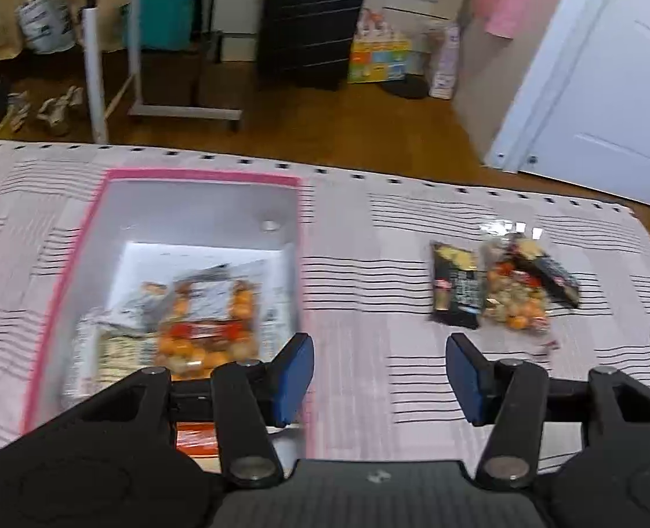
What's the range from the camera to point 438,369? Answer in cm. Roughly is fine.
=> 43 cm
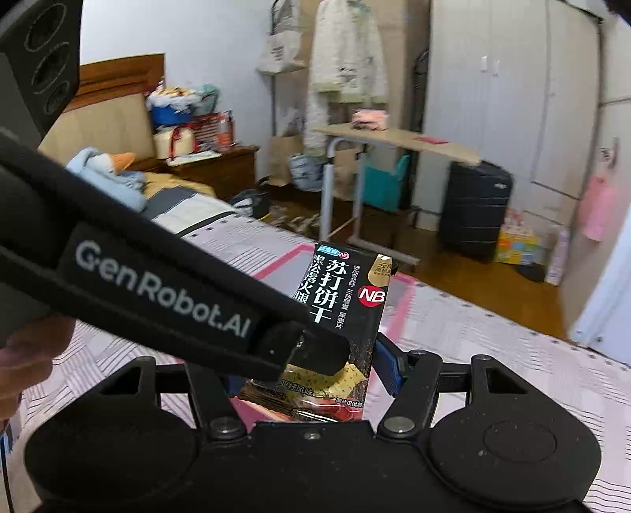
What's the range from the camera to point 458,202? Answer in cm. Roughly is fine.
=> 139 cm
